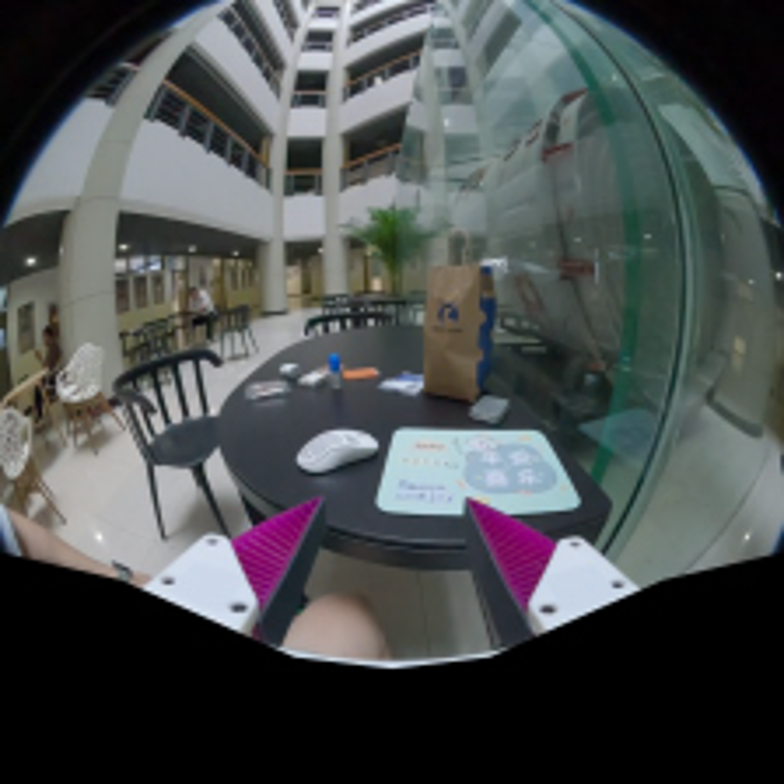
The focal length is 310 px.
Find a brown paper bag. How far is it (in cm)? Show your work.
Position in the image: (460, 334)
Edges: (425, 332), (491, 332)
Span in the image = 491 − 425 = 66 px
True span ≈ 14.1 cm
Depth = focal length × true span / span in the image = 310 × 14.1 / 66 = 66.2 cm
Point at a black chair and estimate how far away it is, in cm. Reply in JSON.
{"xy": [183, 442], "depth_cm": 104.3}
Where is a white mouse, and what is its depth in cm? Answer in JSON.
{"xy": [337, 446], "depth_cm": 43.3}
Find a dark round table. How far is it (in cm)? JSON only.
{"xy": [288, 404], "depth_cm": 66.1}
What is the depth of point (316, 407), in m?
0.638
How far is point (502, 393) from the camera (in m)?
0.687
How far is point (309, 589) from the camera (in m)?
0.967
